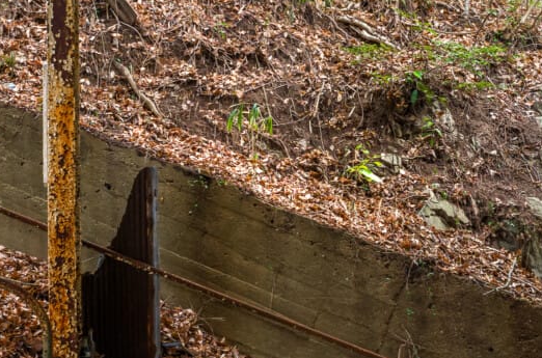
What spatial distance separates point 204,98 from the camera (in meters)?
8.53

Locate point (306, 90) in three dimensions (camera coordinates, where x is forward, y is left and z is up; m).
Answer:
(8.82, -0.37, 0.91)

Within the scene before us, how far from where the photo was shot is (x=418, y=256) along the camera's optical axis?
6.99 m

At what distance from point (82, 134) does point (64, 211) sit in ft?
6.50

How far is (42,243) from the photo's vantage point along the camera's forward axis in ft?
23.1

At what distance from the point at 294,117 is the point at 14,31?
2875 mm

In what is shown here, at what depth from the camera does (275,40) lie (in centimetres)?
936

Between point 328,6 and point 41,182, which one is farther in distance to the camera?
point 328,6

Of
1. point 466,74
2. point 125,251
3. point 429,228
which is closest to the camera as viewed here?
point 125,251

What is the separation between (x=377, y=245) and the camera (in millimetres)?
6921

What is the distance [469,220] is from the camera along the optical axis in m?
8.02

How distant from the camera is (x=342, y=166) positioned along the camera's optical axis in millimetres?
8233

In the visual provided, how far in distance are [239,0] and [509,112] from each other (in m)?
3.29

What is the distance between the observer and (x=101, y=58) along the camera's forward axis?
28.0ft

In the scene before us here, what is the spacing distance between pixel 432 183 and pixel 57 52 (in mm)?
4267

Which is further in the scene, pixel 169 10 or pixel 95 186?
pixel 169 10

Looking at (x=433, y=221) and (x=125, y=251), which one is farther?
(x=433, y=221)

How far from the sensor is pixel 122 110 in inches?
311

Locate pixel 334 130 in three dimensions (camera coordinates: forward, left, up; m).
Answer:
(8.56, -0.65, 0.49)

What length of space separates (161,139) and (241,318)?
1.80 meters

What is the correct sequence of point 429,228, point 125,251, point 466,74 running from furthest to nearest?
point 466,74, point 429,228, point 125,251

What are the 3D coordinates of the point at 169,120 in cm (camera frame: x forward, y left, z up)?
(812, 95, 55)

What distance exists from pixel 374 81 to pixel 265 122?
1.36 m
